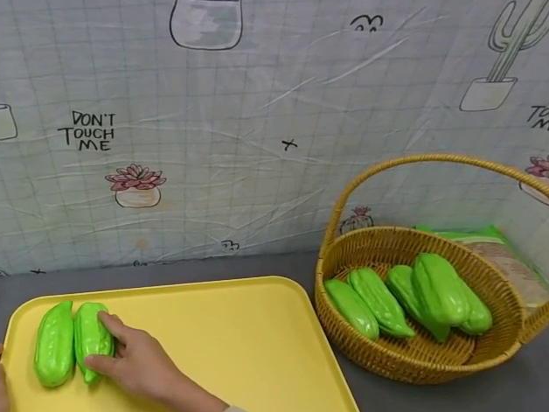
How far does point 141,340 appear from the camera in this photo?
43.9cm

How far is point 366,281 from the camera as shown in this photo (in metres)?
0.62

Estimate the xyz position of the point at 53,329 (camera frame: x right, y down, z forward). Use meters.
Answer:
(-0.278, 0.172, 0.468)

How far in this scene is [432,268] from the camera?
588 mm

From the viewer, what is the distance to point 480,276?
0.64 meters

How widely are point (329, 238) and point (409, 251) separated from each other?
0.18 metres

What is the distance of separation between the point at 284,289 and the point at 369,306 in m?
0.12

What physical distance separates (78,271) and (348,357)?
0.44 meters

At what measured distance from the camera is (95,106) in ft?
1.57

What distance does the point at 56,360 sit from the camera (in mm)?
437

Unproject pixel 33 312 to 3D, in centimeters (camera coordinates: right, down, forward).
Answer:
(-34.5, 16.9, 52.8)

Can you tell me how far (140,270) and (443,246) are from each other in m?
0.47

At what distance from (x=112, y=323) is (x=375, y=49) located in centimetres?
48.3

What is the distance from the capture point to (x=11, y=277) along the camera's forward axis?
0.59m

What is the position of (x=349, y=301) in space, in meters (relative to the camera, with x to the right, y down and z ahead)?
(0.099, 0.144, 0.577)

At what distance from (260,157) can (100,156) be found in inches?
8.71

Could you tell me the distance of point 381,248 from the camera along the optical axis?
69.8 centimetres

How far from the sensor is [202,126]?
1.754 ft
